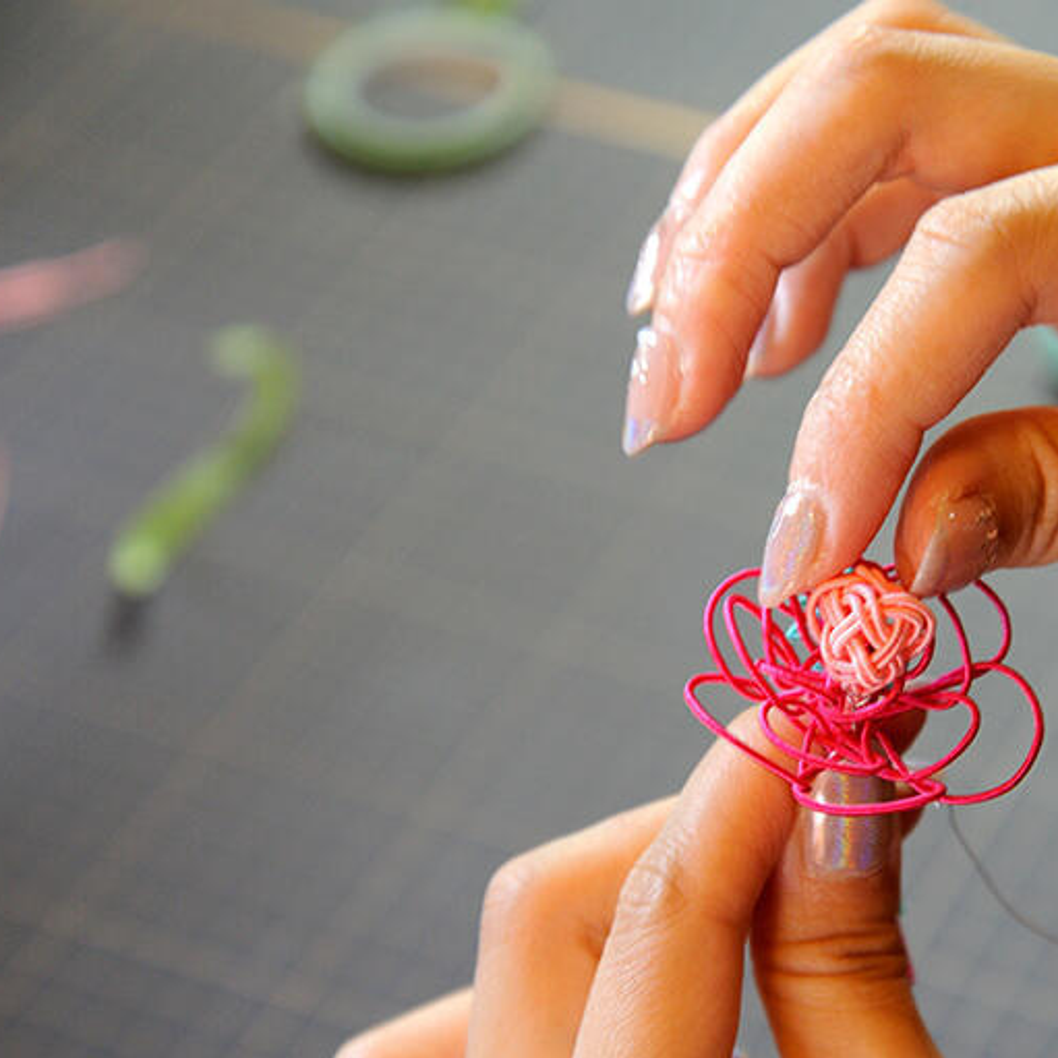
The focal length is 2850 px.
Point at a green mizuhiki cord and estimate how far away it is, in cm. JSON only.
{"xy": [212, 462], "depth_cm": 64.1}
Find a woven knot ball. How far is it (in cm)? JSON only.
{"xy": [868, 630], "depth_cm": 38.4}
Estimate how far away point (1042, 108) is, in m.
0.434
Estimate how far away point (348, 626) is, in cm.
60.9
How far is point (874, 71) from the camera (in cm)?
42.7
